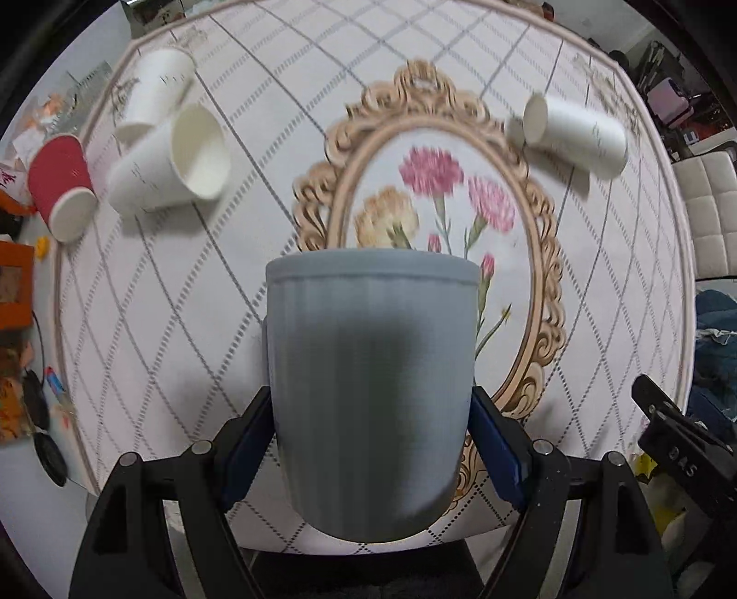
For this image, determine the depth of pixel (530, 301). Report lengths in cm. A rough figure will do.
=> It's 20 cm away.
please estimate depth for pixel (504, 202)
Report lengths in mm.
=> It's 197 mm away.
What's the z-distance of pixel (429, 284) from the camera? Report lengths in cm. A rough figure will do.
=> 8 cm.
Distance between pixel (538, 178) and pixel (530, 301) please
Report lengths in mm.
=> Around 114 mm, point to point.
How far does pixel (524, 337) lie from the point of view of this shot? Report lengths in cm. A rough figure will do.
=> I'd say 20 cm.
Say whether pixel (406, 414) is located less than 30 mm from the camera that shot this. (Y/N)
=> N.
